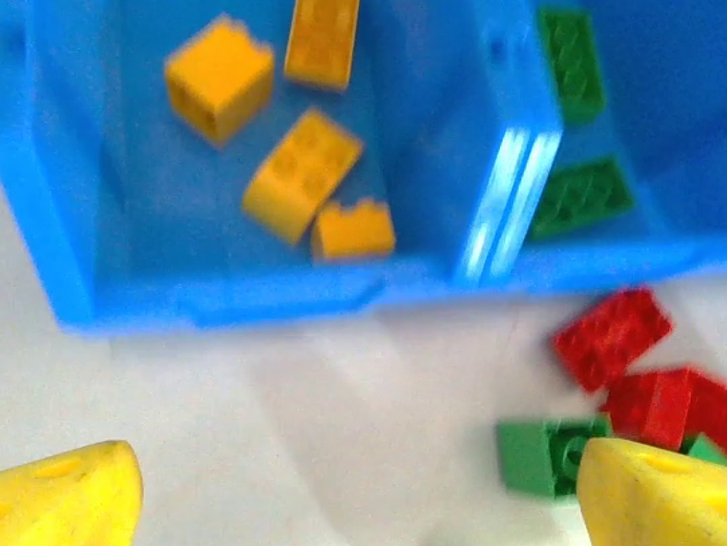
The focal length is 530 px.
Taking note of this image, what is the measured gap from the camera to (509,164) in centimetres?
17.0

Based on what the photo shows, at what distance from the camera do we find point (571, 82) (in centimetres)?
29.5

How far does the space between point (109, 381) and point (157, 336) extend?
2.7 centimetres

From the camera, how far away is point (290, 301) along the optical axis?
0.196 m

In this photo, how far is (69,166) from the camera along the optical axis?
0.160m

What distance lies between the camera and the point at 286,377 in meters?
0.238

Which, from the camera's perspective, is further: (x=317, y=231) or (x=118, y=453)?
(x=317, y=231)

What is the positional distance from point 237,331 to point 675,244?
0.201 metres

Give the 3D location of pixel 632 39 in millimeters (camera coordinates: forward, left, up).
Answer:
(303, -154, 134)

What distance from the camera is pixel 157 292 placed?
0.594 feet

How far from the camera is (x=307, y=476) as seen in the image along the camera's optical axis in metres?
0.229

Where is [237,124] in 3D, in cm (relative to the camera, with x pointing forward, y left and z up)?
(25.4, 6.1, 7.2)

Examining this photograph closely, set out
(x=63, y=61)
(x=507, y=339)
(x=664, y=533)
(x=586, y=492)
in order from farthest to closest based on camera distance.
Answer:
(x=507, y=339)
(x=63, y=61)
(x=586, y=492)
(x=664, y=533)

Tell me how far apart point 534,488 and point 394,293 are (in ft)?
0.338

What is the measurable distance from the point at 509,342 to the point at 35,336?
218 millimetres

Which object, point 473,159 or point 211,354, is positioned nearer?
point 473,159

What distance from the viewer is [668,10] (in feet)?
0.916

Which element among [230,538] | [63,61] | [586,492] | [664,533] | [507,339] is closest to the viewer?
[664,533]

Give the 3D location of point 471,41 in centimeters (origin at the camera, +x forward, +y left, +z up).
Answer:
(17.5, -3.6, 7.7)

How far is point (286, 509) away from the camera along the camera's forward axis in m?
0.224

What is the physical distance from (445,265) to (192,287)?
0.310ft

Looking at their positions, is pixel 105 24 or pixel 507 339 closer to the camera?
pixel 105 24

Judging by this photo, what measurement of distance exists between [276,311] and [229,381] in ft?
0.170
